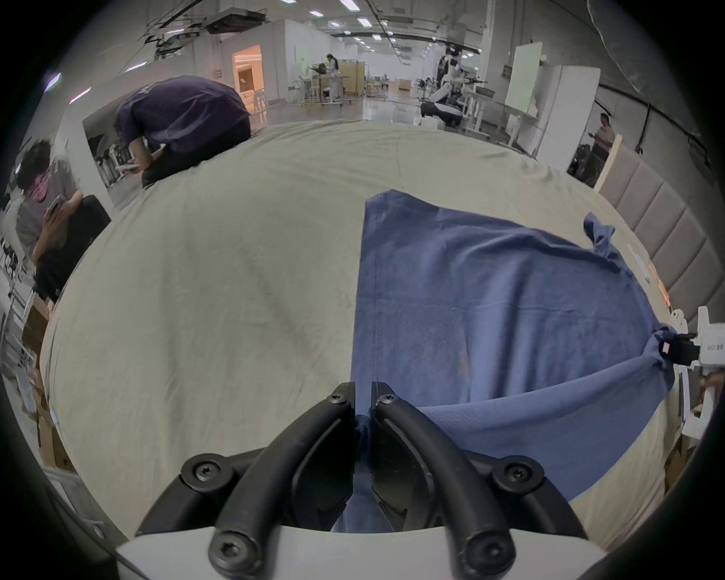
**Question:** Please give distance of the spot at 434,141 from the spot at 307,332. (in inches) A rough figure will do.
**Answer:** Approx. 24 in

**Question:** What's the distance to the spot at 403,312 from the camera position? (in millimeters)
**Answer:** Approx. 175 mm

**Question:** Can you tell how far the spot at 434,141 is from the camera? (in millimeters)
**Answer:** Approx. 493 mm

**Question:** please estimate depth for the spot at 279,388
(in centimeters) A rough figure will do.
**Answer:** Approx. 14 cm

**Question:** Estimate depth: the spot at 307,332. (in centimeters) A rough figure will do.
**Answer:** Approx. 16 cm

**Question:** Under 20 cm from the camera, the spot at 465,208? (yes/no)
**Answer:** No

